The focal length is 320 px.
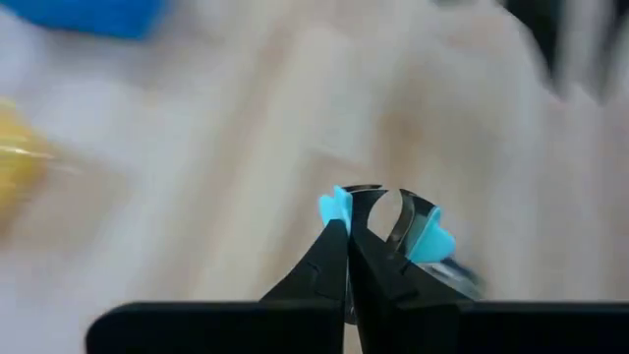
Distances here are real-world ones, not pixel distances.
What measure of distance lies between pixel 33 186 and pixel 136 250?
101mm

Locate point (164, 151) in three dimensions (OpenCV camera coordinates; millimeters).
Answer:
(-124, -24, 258)

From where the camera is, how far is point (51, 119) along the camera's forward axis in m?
0.27

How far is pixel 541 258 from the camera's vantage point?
23.4 cm

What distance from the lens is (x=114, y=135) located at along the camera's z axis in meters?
0.26

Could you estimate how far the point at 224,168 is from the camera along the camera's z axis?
0.25m

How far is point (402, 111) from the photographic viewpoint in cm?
27.5

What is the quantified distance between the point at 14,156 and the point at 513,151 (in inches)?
16.06

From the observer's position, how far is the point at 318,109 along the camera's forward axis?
10.79 inches

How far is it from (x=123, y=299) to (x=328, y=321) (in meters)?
0.24

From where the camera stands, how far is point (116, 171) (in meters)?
0.25

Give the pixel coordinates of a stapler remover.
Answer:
[363, 211]

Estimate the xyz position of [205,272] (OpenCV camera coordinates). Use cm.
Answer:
(-7.9, 6.5, 22.6)

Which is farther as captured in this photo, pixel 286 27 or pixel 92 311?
pixel 286 27

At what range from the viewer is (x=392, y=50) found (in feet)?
0.98

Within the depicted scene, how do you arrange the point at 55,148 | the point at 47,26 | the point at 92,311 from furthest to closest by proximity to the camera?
the point at 47,26, the point at 55,148, the point at 92,311

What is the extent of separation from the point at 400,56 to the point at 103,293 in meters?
0.31

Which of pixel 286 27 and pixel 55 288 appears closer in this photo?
pixel 55 288
